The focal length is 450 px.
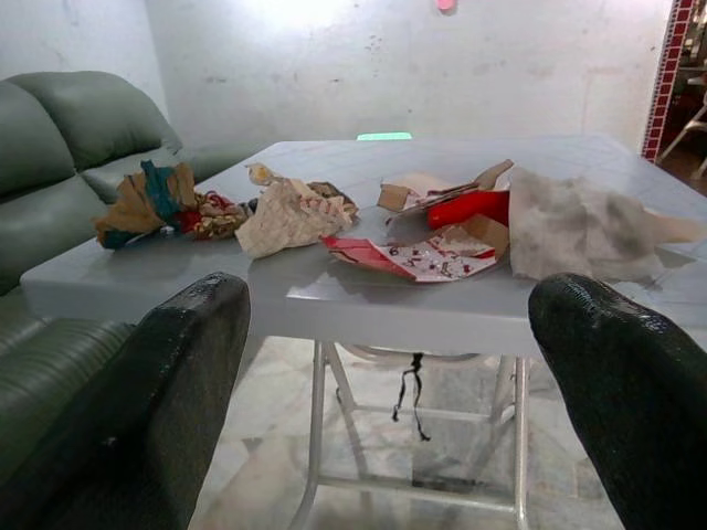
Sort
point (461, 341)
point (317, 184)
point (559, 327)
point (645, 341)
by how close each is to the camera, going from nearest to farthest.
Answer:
point (645, 341), point (559, 327), point (461, 341), point (317, 184)

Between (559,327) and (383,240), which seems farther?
(383,240)

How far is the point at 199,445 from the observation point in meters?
0.07

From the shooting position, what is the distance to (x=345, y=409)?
1.36 metres

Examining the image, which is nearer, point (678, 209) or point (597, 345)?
point (597, 345)

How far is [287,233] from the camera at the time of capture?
0.49m

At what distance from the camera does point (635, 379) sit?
0.07 meters

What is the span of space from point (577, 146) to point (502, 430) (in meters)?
0.79

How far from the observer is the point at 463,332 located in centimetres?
37.6

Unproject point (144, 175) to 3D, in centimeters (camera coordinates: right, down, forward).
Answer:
(-23.4, -9.2, 49.2)

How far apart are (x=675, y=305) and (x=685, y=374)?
1.228 feet

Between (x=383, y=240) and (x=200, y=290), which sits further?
(x=383, y=240)

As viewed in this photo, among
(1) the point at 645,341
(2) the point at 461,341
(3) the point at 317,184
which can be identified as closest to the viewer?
(1) the point at 645,341

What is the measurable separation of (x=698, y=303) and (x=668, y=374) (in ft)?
1.27

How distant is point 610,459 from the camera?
0.247 feet

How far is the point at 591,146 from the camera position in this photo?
947mm

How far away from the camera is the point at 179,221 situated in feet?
1.78

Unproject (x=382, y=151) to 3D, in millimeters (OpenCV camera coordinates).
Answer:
(67, -242, 1009)

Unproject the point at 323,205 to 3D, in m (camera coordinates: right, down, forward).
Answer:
(-0.035, -0.060, 0.514)

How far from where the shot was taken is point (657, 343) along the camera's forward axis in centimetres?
6.8

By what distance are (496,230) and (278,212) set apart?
0.758 feet

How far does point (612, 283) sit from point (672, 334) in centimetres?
37.6
